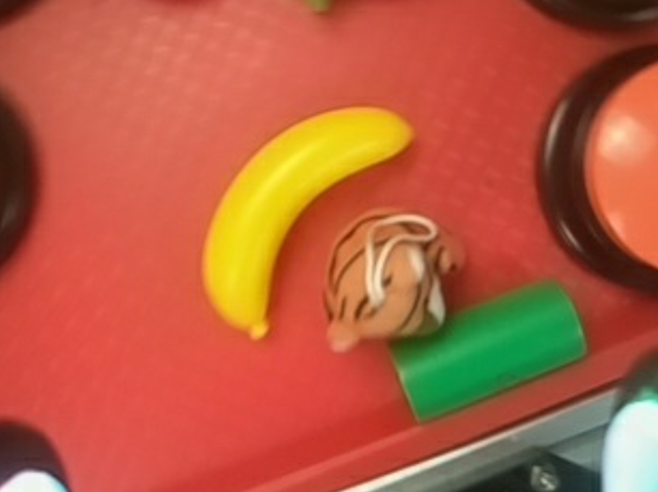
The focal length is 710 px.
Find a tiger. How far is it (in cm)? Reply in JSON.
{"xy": [392, 258], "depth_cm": 20.4}
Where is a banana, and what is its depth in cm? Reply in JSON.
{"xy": [321, 151], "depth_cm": 23.2}
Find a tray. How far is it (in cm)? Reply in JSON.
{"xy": [196, 430], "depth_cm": 25.0}
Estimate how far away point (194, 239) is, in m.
0.250
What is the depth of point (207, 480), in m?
0.249
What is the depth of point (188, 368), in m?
0.250
